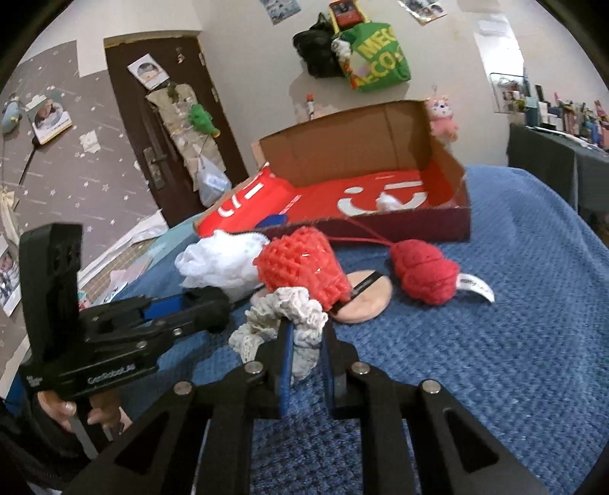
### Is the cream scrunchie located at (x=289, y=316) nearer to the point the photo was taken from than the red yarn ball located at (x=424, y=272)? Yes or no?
yes

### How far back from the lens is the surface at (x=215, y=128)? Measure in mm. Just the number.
1276

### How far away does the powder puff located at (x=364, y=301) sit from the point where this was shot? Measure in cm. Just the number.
16.8

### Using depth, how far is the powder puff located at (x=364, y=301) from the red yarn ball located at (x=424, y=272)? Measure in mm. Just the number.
50

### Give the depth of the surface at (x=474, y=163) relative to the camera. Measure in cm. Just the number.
96.8

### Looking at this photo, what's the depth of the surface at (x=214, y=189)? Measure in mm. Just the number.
1260

